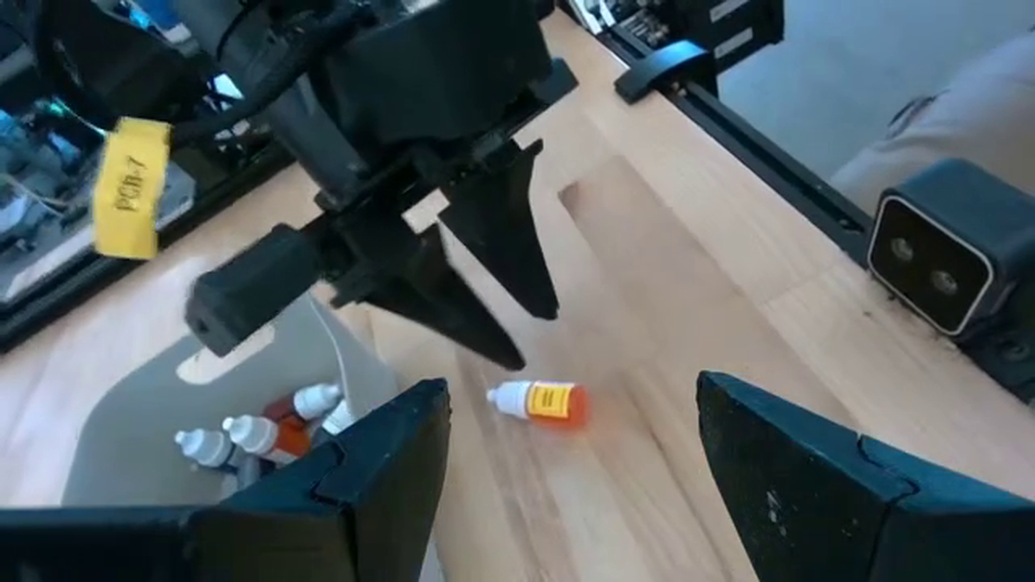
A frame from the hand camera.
(1) Who's farther from the camera here, the bottle at (552, 403) or the white cap at (206, 445)?
A: the white cap
B: the bottle
Solution: A: the white cap
(2) Exceeds 0.029 m in width: the bottle at (552, 403)?
A: Yes
B: No
Solution: B: No
(3) Give the 3D distance separating the white cap at (206, 445) and the bottle at (552, 403).
A: 0.269 m
B: 0.388 m
C: 0.186 m
Solution: C: 0.186 m
